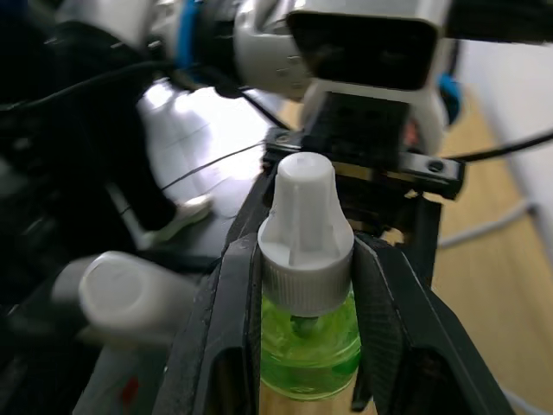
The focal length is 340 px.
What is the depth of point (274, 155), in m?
0.147
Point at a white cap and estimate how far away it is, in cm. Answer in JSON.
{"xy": [304, 233], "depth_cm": 8.5}
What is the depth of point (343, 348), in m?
0.109
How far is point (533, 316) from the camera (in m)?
0.269
